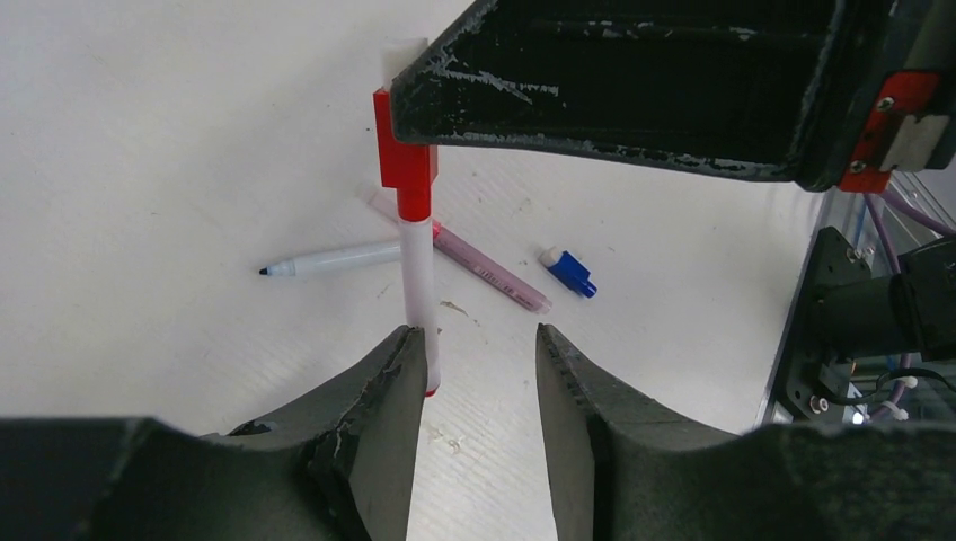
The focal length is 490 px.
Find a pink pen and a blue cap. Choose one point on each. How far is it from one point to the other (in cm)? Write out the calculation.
Pink pen: pixel (490, 271), depth ≈ 28.5 cm
Blue cap: pixel (569, 272), depth ≈ 30.4 cm
Difference in the image plane ≈ 4.9 cm
Depth difference = 30.4 - 28.5 = 1.9 cm
Total distance = √(difference in the image plane² + depth difference²) = √(4.9² + 1.9²) = 5.3 cm
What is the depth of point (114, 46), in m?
0.232
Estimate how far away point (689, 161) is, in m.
0.099
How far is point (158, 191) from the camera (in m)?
0.225
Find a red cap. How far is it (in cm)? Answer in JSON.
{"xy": [404, 170], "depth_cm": 12.0}
